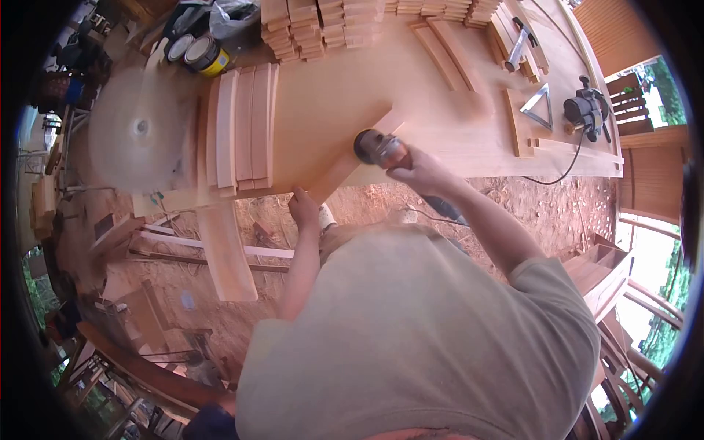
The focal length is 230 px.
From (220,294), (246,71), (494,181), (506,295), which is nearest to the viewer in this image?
(506,295)

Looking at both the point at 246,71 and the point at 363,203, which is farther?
the point at 363,203

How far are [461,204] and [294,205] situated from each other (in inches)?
14.71

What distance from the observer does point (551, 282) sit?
19.9cm

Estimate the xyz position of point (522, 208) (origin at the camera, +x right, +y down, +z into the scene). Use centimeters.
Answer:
(125.3, -4.6, 131.7)

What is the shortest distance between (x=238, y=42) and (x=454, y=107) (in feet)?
2.317

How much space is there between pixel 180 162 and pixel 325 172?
1.434 feet

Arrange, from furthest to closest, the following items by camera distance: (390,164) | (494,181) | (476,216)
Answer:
1. (494,181)
2. (390,164)
3. (476,216)

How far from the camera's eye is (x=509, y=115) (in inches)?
20.33

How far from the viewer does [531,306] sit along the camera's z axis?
6.57 inches

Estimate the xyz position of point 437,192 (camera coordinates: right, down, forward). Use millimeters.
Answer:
(157, -42, 394)

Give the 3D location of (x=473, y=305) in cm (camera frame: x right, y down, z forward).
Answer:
(13.1, 9.8, 20.4)

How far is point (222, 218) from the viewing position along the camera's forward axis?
572 millimetres

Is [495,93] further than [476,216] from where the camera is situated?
Yes

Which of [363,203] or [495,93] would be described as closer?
[495,93]

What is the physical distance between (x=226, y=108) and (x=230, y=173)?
17.9 centimetres

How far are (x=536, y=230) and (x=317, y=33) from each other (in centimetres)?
186.2

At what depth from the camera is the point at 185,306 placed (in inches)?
51.39

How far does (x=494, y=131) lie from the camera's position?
1.740 feet

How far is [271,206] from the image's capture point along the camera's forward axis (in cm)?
136.4

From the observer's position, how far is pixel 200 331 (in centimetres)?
128.4

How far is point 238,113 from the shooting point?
1.681ft

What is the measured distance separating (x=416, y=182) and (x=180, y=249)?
5.733 feet
